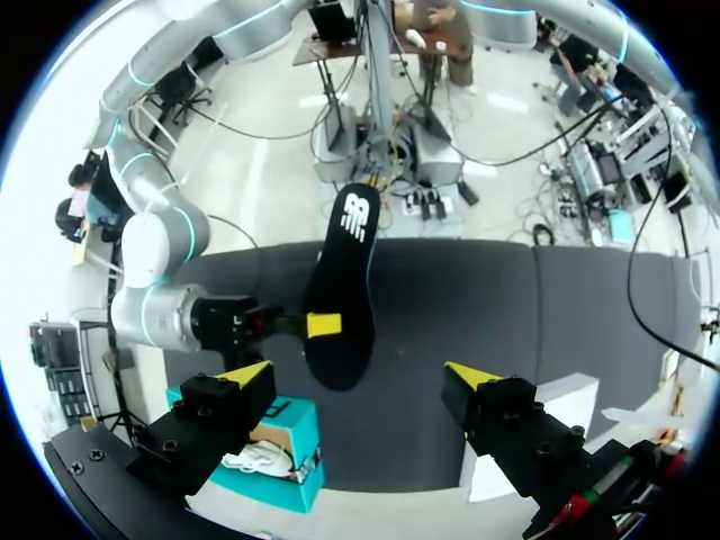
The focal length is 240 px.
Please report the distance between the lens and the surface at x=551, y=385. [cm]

42.6 cm

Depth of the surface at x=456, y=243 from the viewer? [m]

0.539 m

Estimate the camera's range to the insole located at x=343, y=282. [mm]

278 mm

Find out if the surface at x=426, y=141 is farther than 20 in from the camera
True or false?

True

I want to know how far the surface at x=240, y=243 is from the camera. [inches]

57.9 in

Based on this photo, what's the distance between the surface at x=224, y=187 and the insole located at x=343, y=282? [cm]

182.6 cm

